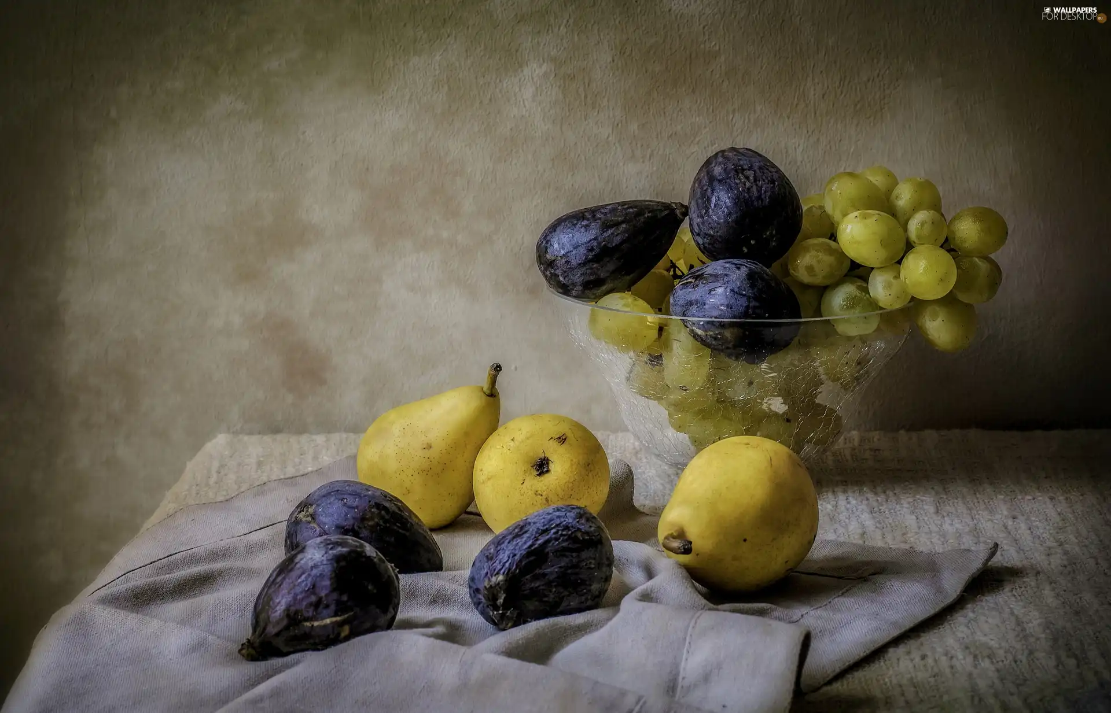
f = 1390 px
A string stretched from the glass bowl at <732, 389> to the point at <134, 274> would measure 312 mm.
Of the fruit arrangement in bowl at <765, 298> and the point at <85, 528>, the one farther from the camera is the point at <85, 528>.
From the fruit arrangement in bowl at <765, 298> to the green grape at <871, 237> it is 52 mm.
